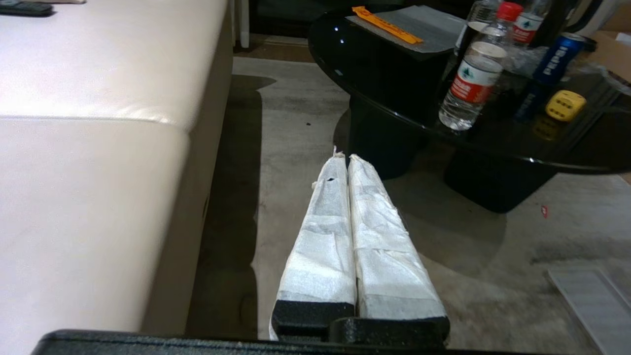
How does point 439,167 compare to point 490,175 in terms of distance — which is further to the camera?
point 439,167

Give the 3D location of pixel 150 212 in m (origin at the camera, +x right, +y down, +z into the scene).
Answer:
(-0.196, 0.034, 0.379)

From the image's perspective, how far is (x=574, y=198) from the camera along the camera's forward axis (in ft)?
3.91

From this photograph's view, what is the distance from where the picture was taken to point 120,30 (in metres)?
0.71

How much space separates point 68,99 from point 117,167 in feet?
0.71

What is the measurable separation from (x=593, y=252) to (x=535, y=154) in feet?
2.32

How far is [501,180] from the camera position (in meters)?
0.99

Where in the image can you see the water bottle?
[471, 79]

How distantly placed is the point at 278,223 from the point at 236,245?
0.442 feet

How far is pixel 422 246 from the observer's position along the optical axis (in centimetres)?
92.9

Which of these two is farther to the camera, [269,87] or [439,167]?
[269,87]

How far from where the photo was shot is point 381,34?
3.031 ft

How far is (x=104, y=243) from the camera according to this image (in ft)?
1.10

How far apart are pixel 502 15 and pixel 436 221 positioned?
66.0cm

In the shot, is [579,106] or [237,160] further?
[237,160]

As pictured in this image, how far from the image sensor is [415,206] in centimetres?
104.2

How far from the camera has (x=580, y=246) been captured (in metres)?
1.02

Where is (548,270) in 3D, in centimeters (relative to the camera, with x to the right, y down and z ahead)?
(68.5, 25.5, 92.6)
